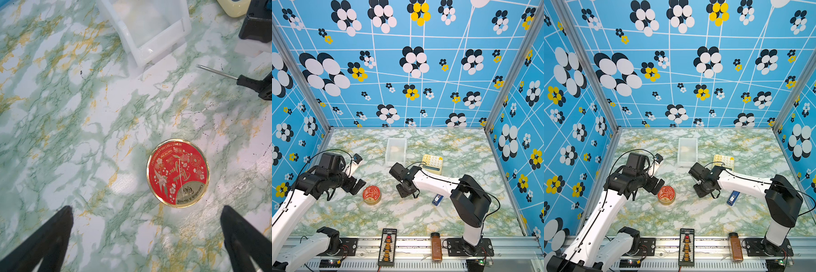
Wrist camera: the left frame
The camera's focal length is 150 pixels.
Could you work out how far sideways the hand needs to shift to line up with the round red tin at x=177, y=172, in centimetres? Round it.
right 5 centimetres

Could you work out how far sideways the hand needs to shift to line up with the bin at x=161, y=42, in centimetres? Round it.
right 3 centimetres

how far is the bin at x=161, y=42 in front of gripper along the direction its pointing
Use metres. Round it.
around 0.25 metres

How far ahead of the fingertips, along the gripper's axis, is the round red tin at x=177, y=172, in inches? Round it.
around 5 inches

